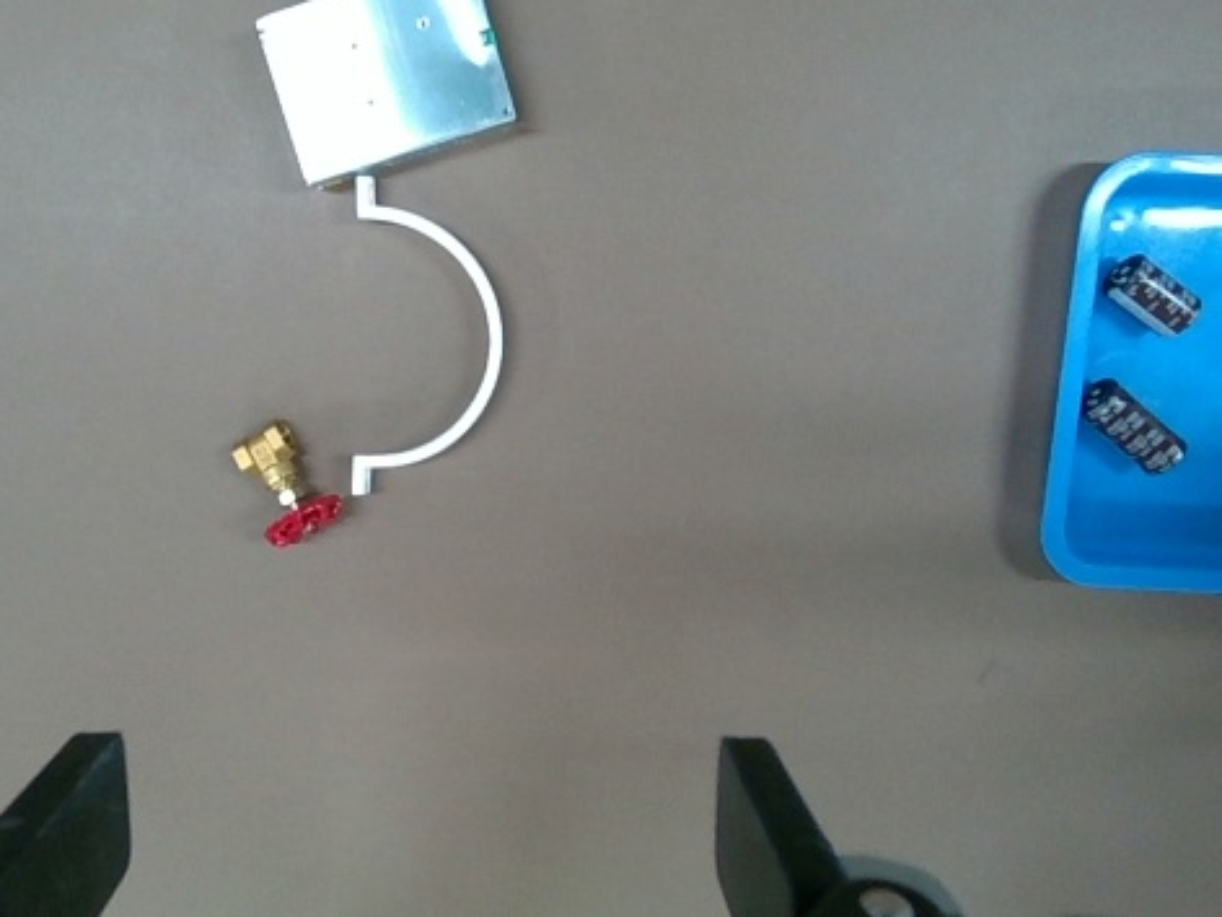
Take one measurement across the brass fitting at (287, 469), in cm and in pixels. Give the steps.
Physical span ~ 4.6 cm
Edges: (254, 436), (305, 488)
Apparent span = sqrt((305 - 254)**2 + (488 - 436)**2) = 73 px
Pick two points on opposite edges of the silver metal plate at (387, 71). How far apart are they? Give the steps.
Physical span ~ 12.9 cm
Edges: (283, 106), (494, 35)
Apparent span = sqrt((494 - 283)**2 + (106 - 35)**2) = 223 px
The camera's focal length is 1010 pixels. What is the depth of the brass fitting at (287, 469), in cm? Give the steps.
Depth = focal length * physical span / apparent span = 1010 * 4.6 / 73 = 63.6 cm
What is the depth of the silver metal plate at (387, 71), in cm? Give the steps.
Depth = focal length * physical span / apparent span = 1010 * 12.9 / 223 = 58.4 cm
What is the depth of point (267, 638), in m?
0.675
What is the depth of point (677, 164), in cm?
62.1
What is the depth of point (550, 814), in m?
0.686
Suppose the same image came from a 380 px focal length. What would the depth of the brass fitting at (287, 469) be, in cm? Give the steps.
Depth = focal length * physical span / apparent span = 380 * 4.6 / 73 = 23.9 cm
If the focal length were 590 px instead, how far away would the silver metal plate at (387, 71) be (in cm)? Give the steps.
Depth = focal length * physical span / apparent span = 590 * 12.9 / 223 = 34.1 cm
